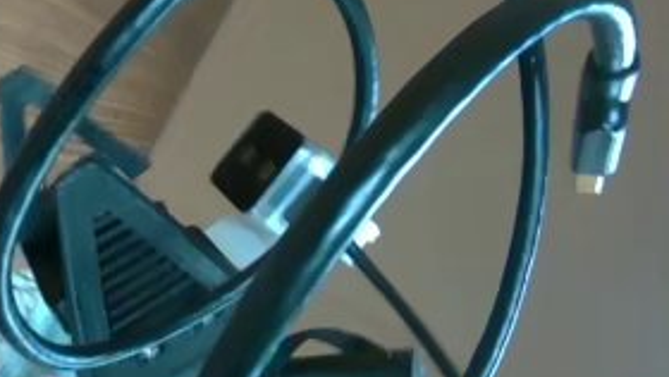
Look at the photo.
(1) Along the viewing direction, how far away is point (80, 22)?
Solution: 67.4 centimeters
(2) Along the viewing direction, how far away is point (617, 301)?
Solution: 84.6 centimeters
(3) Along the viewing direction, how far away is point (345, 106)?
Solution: 88.8 centimeters
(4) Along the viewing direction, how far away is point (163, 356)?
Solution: 23.9 centimeters
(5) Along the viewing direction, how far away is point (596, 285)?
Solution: 85.0 centimeters
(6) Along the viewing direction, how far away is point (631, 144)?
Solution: 83.9 centimeters
